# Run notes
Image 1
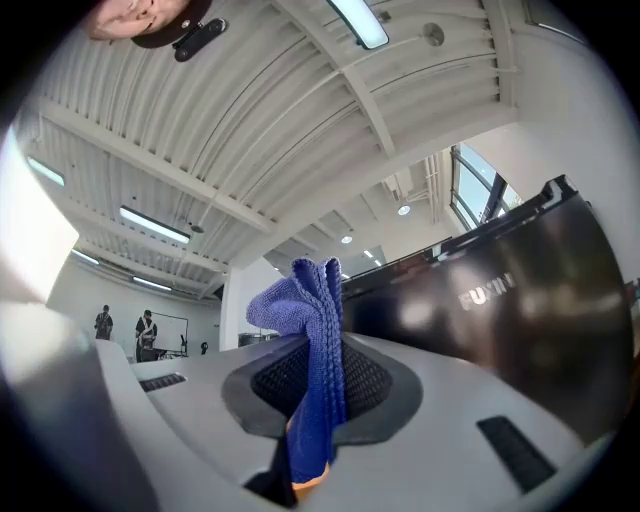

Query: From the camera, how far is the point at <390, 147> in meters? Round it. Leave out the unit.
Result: 1.3
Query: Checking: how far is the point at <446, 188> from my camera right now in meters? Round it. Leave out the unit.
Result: 4.4
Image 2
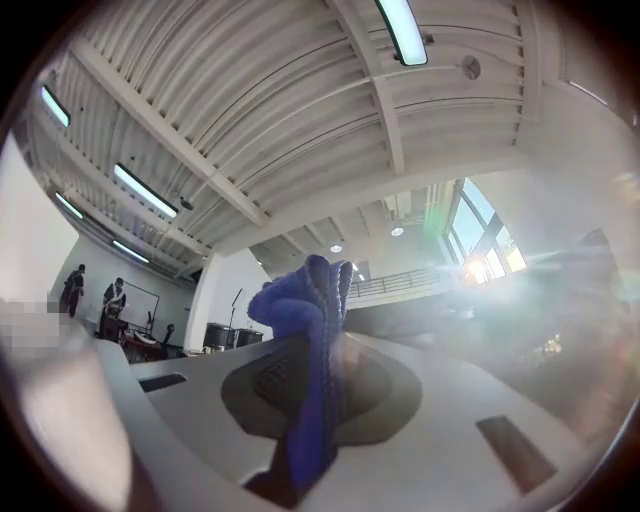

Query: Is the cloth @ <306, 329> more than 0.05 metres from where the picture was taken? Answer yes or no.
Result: Yes
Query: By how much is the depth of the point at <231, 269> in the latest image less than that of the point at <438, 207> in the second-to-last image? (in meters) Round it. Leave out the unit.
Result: 2.0
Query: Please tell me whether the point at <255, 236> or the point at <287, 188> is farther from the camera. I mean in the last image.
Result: point at <255, 236>
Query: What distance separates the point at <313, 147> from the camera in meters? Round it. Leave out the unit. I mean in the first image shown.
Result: 1.5
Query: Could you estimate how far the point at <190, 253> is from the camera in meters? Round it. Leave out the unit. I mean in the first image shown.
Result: 2.6
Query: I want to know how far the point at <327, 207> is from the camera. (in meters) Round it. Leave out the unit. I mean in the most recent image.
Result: 1.8
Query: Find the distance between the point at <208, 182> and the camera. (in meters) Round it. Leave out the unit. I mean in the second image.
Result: 1.4
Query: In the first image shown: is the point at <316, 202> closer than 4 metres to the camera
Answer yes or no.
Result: Yes
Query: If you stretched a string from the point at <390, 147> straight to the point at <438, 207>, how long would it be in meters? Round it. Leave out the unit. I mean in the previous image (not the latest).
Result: 5.7
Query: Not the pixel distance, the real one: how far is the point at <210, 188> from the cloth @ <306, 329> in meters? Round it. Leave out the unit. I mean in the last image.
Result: 2.5
